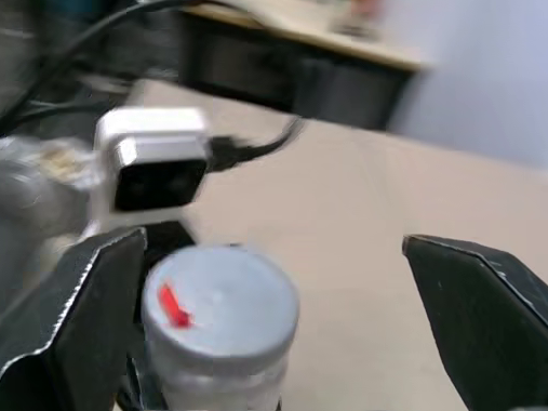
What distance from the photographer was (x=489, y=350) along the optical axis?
75 mm

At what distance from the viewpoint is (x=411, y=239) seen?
0.103m

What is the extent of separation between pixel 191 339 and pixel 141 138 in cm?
9.0

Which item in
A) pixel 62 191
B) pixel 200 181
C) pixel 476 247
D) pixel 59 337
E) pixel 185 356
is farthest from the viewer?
pixel 62 191

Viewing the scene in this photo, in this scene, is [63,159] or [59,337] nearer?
[59,337]

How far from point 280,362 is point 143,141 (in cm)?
10.2

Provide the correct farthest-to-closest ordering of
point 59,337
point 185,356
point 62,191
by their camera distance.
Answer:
point 62,191
point 185,356
point 59,337

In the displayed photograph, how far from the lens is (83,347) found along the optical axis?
63mm

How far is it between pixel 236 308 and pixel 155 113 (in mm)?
96

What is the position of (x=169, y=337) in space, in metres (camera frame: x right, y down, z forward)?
(-0.030, 0.037, 0.119)

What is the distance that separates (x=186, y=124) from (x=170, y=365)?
10.0cm

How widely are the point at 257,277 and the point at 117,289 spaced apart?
0.066 metres

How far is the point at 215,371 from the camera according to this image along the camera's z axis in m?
0.121

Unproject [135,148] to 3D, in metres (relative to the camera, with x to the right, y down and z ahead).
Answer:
(-0.056, -0.023, 0.169)

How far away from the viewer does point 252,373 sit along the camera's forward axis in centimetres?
12.4

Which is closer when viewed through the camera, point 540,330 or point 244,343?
point 540,330

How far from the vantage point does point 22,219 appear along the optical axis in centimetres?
27.5

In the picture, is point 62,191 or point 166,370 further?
point 62,191

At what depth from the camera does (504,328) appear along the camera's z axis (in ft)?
0.235

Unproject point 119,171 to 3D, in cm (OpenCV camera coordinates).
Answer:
(-6.3, -1.4, 16.8)

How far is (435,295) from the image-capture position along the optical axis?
92 mm

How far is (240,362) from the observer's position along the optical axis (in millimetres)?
120
